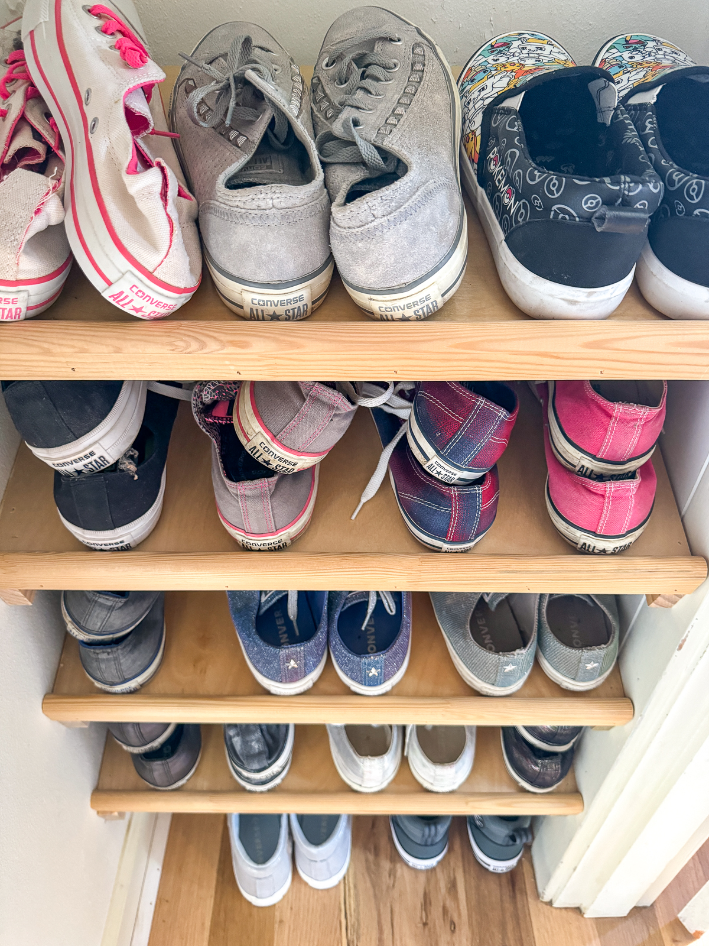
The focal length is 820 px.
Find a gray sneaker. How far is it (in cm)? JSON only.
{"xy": [390, 163], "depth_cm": 56.4}
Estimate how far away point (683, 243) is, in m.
0.531
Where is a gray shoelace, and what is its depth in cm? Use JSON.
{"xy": [355, 96], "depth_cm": 58.4}
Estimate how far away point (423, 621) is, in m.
0.860
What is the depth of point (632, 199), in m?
0.502
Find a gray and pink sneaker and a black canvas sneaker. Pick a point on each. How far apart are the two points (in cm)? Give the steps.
Gray and pink sneaker: pixel (249, 480), depth: about 69.1 cm
Black canvas sneaker: pixel (554, 177), depth: about 52.3 cm
Gap in the image plane: about 29.1 cm
Depth gap = 69.1 - 52.3 = 16.8 cm
Total distance = sqrt(gap in the image plane^2 + depth gap^2) = sqrt(29.1^2 + 16.8^2) = 33.6 cm
